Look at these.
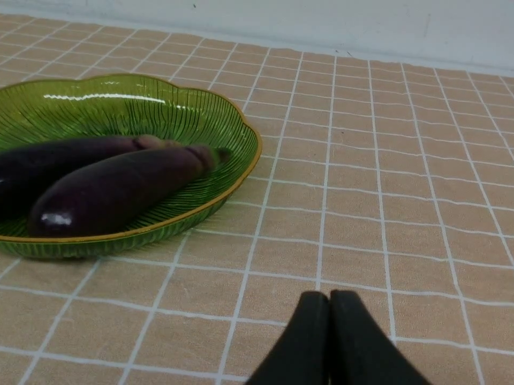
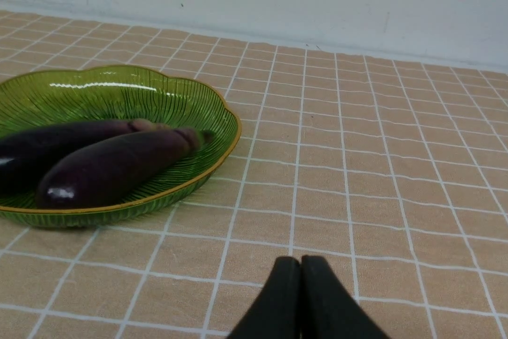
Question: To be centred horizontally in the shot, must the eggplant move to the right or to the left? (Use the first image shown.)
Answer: right

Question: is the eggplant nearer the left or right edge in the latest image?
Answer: left

